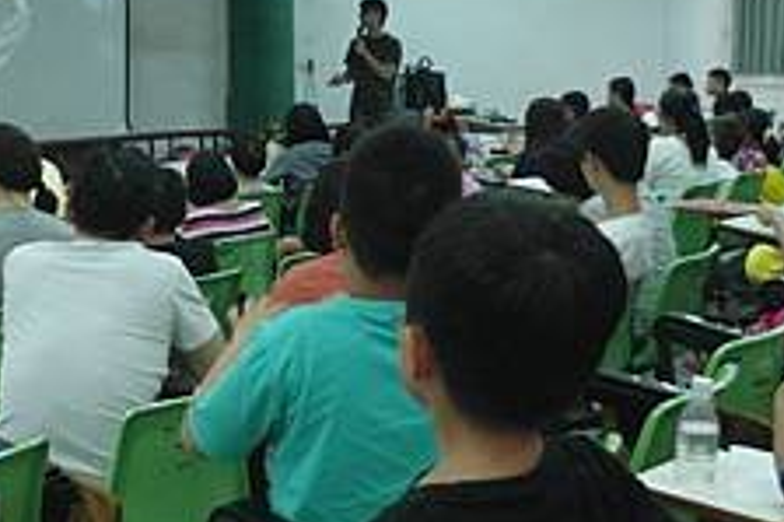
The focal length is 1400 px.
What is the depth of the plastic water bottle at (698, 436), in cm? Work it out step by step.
Edges: (700, 376), (696, 484)
True span ≈ 20.3 cm
Span in pixels = √((700 − 696)² + (484 − 376)²) = 108 px
Depth = focal length × true span / span in pixels = 1400 × 20.3 / 108 = 263.1 cm
